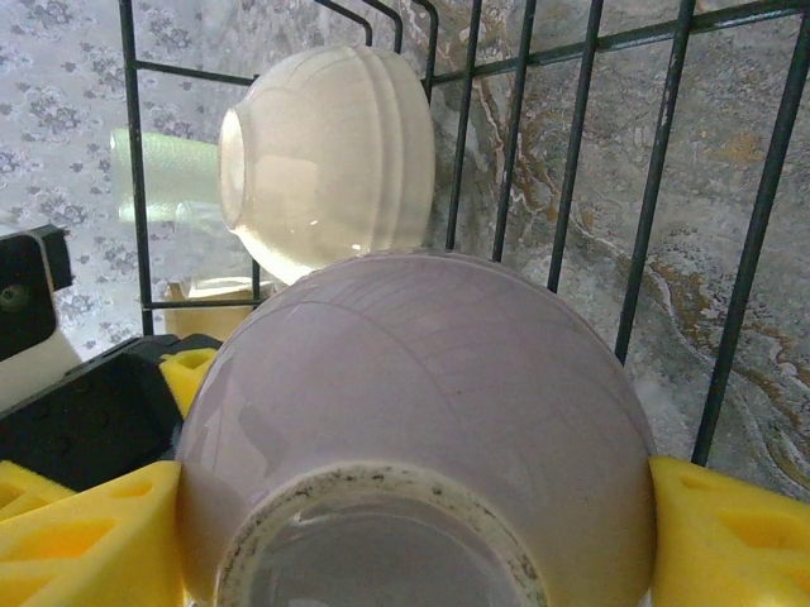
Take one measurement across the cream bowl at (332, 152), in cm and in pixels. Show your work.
Physical size ≈ 9.6 cm
Opposite edges: (220, 190), (432, 128)
Size in pixels = √((432 - 220)² + (190 - 128)²) = 221 px
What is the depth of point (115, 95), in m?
0.615
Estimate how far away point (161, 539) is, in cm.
7.9
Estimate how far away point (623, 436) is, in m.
0.089
